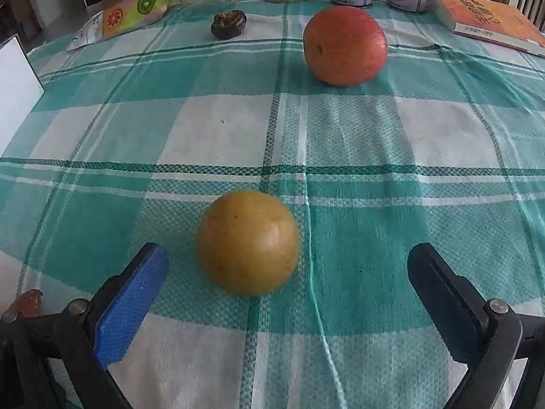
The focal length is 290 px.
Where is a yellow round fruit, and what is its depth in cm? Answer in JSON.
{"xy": [249, 243], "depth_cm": 10.7}
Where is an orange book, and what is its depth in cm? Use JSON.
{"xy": [490, 21], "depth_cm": 29.5}
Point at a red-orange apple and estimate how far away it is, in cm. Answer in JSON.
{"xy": [345, 45], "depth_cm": 19.2}
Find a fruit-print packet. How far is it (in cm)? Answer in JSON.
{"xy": [130, 12], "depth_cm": 34.6}
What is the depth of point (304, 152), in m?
0.187
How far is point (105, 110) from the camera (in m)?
0.237
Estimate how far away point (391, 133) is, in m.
0.194
